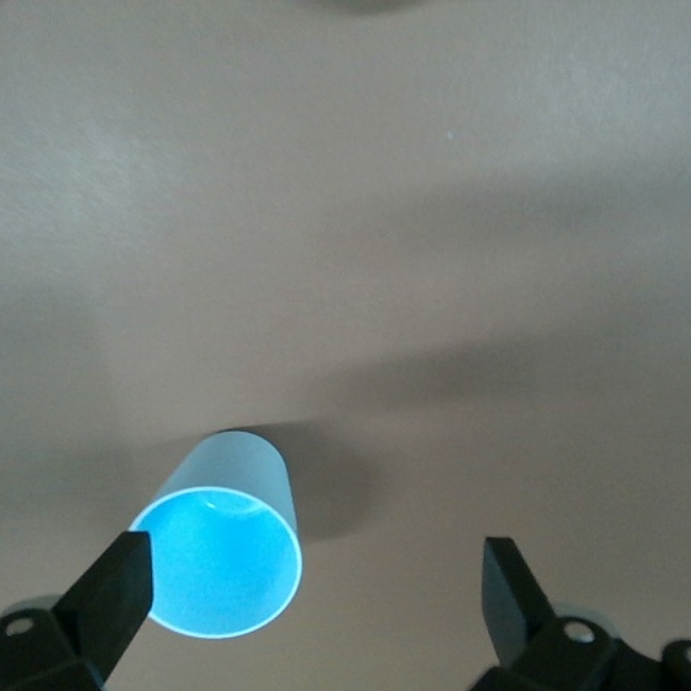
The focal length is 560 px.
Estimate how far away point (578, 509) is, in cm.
34.4
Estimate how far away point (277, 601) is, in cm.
25.6
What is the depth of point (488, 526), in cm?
34.3
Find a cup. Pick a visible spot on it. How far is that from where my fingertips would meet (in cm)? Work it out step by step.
Where the fingertips would meet: pixel (318, 566), depth ≈ 16.4 cm
Cup: pixel (222, 528), depth ≈ 31.1 cm
Ahead = object depth - fingertip depth = 31.1 - 16.4 = 14.7 cm
Right of the fingertips ≈ -6.3 cm
Down from the fingertips ≈ 3.4 cm
Total distance = √(ahead² + right² + down²) = √(14.7² + (-6.3)² + 3.4²) = 16.4 cm
